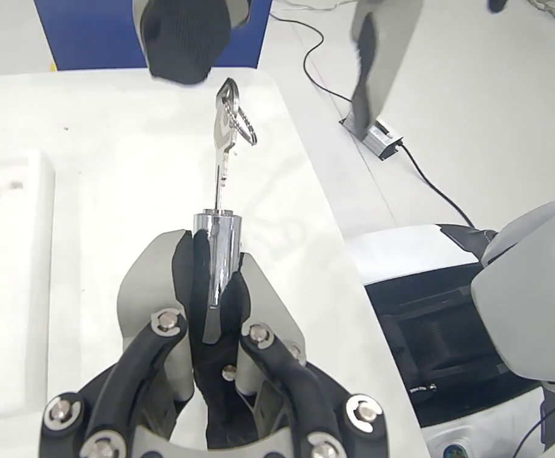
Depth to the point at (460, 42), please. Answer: Somewhere near 244.2 centimeters.
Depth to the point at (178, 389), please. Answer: Somewhere near 8.6 centimeters.
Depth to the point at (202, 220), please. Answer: Somewhere near 11.6 centimeters.
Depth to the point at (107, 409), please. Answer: Somewhere near 5.7 centimeters.
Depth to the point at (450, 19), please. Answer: Somewhere near 264.8 centimeters.
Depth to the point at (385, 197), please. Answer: Somewhere near 141.8 centimeters.
